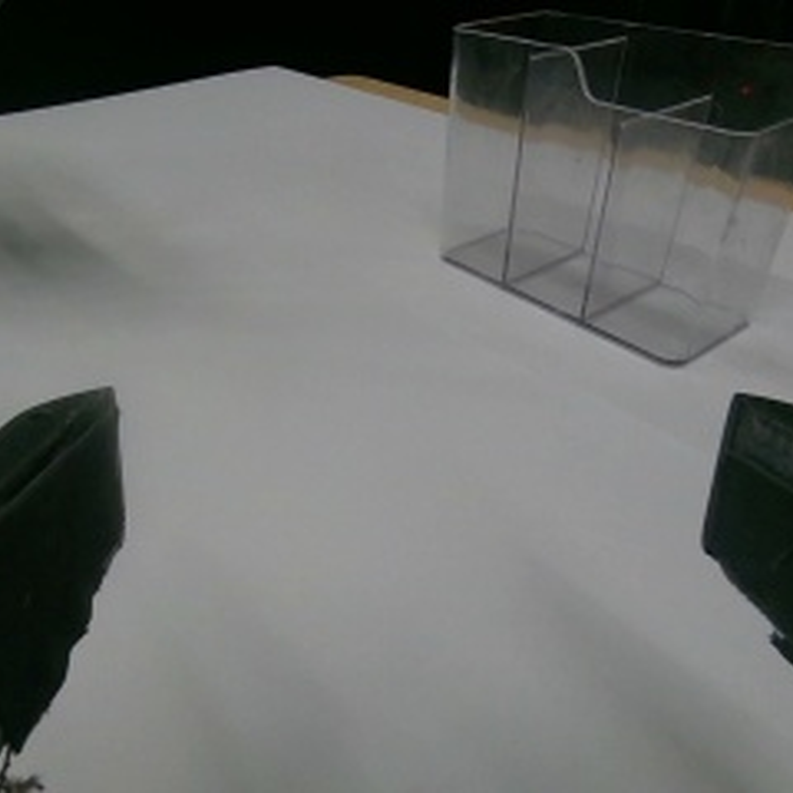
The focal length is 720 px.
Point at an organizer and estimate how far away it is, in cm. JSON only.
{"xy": [632, 130], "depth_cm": 24.1}
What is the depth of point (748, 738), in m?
0.152
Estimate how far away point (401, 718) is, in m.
0.158
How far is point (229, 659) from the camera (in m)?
0.170
